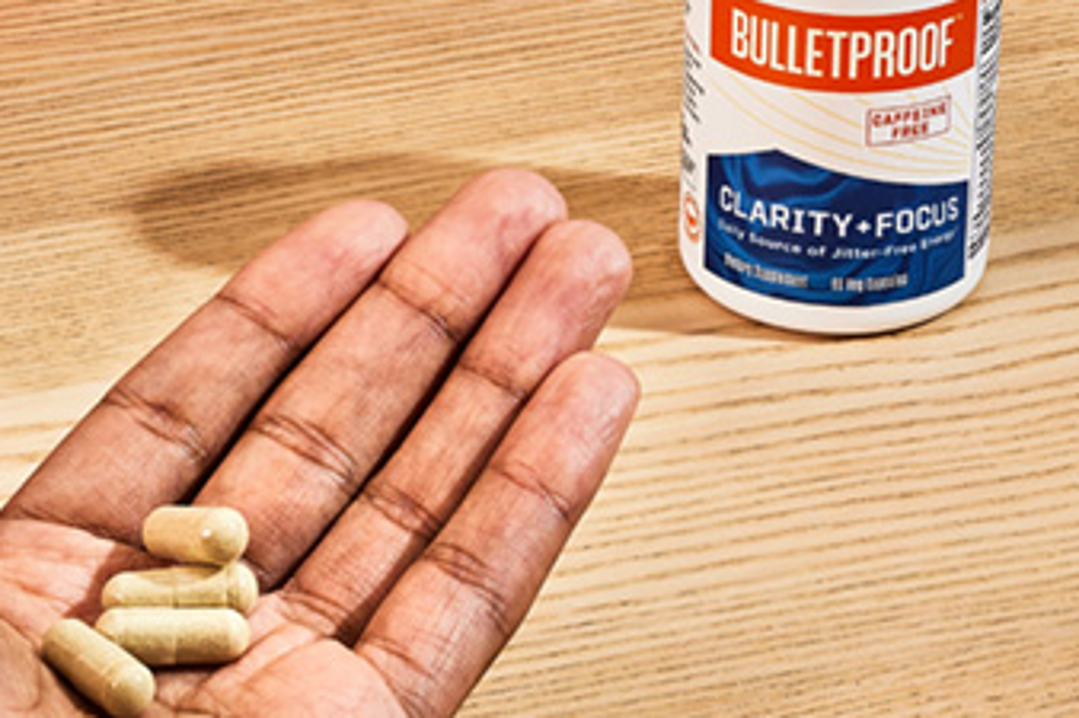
The point at 292,413 has a depth from the camera of 0.587 m.
A straight line from the beige capsule @ 183,588 to the white supplement bottle @ 844,46 would be 0.139 m long.
From where the picture was taken, the beige capsule @ 183,588 is about 0.548 m away.
